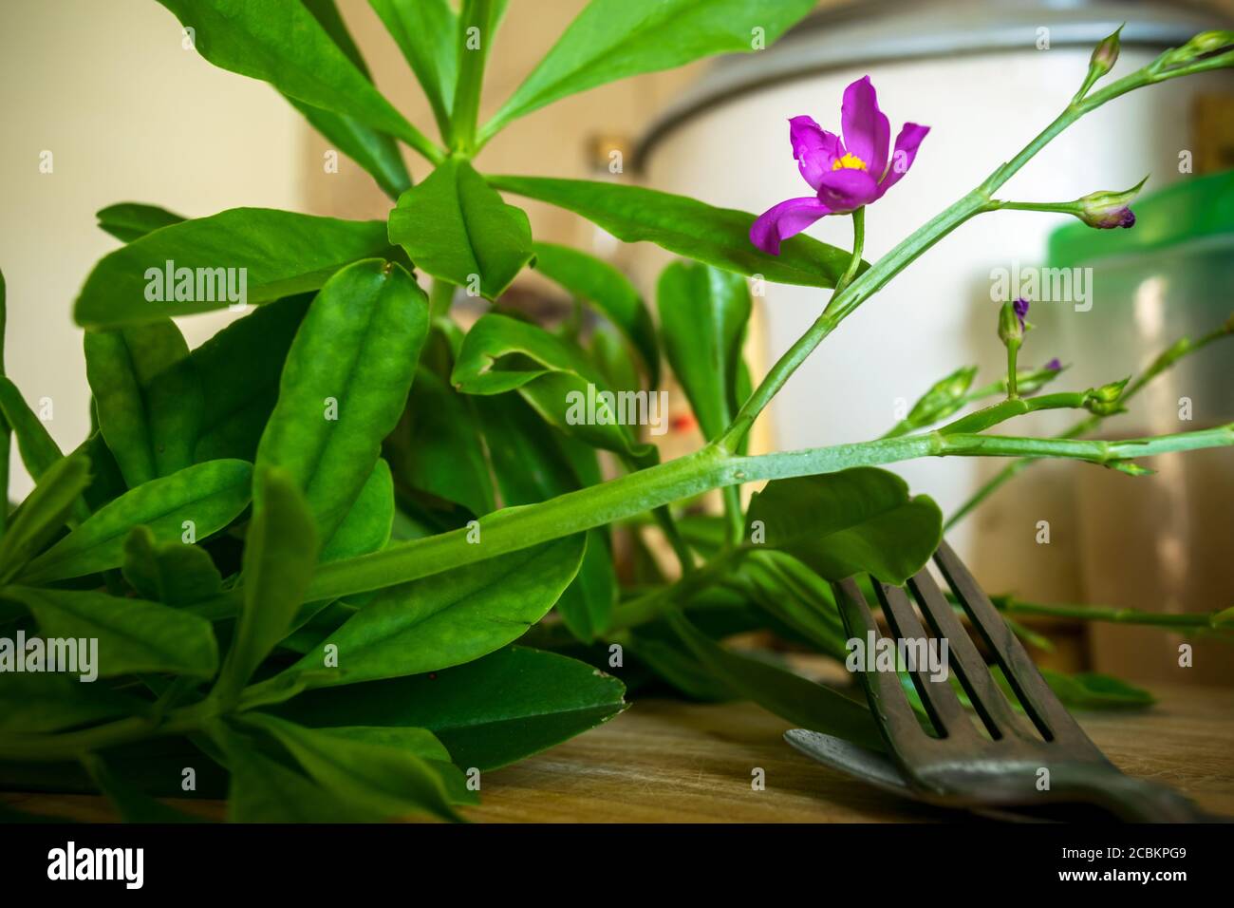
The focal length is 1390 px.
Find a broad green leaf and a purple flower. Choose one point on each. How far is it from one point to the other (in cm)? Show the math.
Broad green leaf: pixel (683, 229), depth ≈ 20.6 cm
Purple flower: pixel (839, 165), depth ≈ 19.5 cm
Difference across the image ≈ 2.2 cm
Depth difference = 20.6 - 19.5 = 1.1 cm
Total distance = sqrt(difference across the image^2 + depth difference^2) = sqrt(2.2^2 + 1.1^2) = 2.5 cm
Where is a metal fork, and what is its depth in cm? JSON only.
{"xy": [1010, 735], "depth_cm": 18.8}
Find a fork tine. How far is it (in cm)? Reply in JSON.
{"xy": [1011, 653], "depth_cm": 20.7}
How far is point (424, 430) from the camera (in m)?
0.246
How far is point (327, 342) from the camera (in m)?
0.179
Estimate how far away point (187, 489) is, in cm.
18.1
